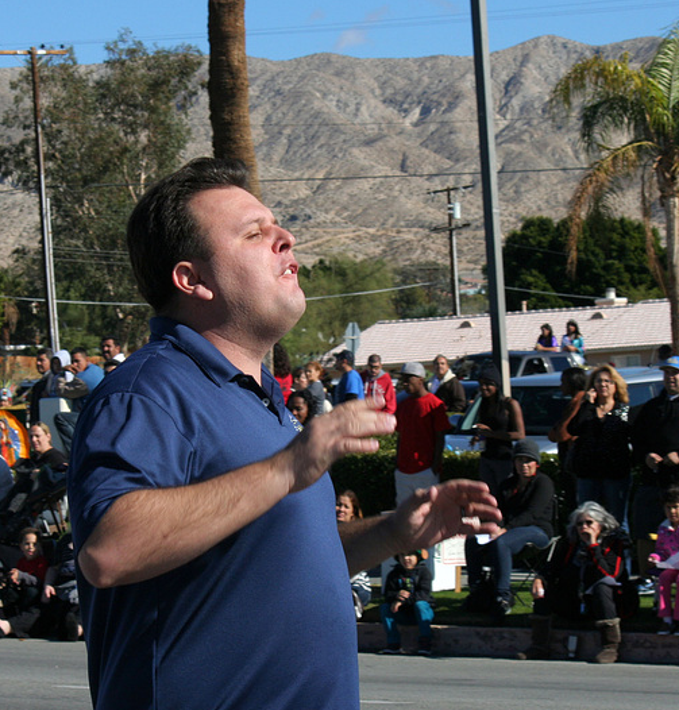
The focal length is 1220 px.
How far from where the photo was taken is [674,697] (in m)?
8.70

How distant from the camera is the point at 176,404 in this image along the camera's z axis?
2228 mm

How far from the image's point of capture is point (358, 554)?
275cm

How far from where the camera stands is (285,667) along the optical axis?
2218 mm

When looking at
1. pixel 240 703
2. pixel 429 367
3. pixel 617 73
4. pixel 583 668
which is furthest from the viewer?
pixel 429 367

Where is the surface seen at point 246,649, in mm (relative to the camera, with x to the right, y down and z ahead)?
(-167, 530, 2179)

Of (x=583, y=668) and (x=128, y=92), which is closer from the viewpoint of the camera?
(x=583, y=668)

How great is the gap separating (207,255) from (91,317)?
6917 centimetres

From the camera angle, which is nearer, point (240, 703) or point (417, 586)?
point (240, 703)

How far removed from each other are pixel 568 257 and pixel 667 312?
99.0 feet

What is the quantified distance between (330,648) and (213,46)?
13.8m

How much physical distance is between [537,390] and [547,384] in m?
0.15

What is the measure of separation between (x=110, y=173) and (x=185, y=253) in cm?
5734

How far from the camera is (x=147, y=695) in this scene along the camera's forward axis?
7.05ft

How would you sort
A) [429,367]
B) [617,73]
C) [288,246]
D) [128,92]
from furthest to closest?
[128,92] → [429,367] → [617,73] → [288,246]

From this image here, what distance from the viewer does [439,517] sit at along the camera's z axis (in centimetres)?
277

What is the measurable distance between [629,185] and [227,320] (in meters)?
22.2

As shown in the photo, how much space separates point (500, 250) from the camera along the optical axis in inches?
578

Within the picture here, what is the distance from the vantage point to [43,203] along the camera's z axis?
1556 inches

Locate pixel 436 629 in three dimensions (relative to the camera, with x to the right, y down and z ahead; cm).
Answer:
(91, 256, 1131)

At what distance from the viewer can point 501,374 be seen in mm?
13802

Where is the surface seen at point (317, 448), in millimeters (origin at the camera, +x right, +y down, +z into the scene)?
(-37, 162, 2103)

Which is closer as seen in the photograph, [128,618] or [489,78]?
[128,618]
